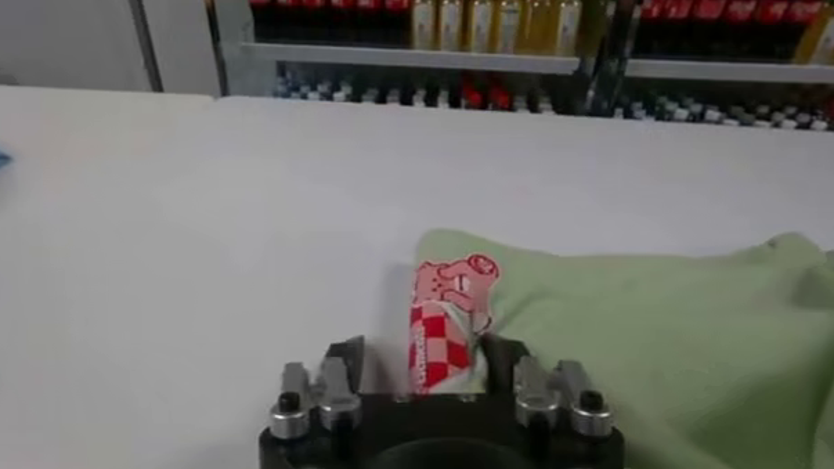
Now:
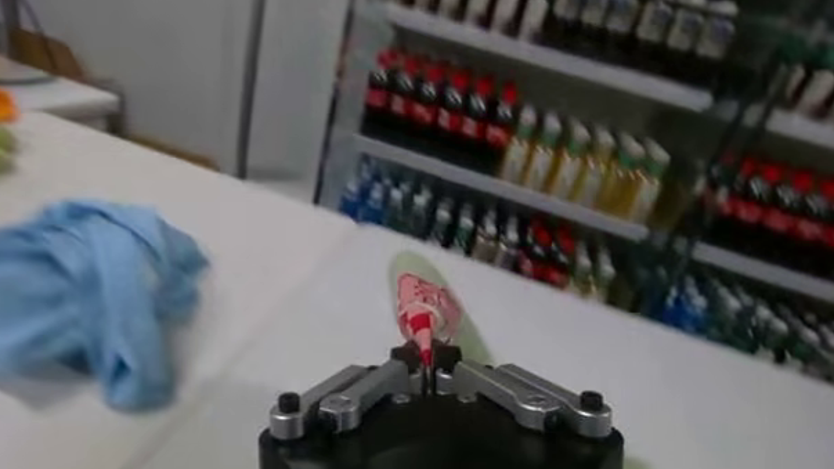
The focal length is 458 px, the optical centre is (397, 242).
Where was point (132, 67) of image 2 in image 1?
[10, 47]
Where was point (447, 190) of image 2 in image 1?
[369, 80]
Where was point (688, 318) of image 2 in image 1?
hidden
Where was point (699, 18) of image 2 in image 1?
out of view
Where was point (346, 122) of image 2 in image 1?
[237, 35]
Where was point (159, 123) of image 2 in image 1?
hidden
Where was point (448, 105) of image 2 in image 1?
out of view
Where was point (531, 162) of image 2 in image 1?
[440, 18]
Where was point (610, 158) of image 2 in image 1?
out of view
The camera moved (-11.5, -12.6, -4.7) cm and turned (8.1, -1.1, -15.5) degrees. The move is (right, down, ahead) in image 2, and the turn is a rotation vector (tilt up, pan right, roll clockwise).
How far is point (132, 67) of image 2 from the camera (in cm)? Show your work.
In image 1: (10, 47)
Lens distortion: small
Without the rotation = (10, 47) rotated by (-8.1, 1.1, 15.5) degrees = (100, 35)
Disparity in x = 100 - 132 = -32 px
Pixels from centre = 100 - 397 = -297 px
Depth = (focal length × move right - pixels from centre × move ahead) / disparity = (458 × (-11.5) - (-297) × (-4.7)) / (-32) = (-5267 - 1395.9) / (-32) = -6662.9 / (-32) = 208.2 cm
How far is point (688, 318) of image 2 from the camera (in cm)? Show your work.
In image 1: hidden, so can't triangulate
Depth by eye ≈ 130.1 cm
